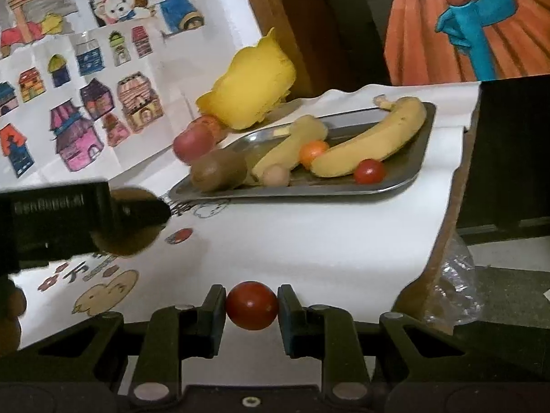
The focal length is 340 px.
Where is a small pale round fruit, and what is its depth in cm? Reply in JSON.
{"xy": [276, 176], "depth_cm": 31.8}
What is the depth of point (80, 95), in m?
0.48
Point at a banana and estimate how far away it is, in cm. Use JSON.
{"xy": [392, 133], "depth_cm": 27.8}
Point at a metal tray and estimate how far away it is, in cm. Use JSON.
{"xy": [405, 174], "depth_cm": 23.9}
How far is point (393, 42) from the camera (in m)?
0.75
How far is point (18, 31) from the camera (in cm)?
38.5
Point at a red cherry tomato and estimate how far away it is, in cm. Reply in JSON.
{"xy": [251, 306], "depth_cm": 12.2}
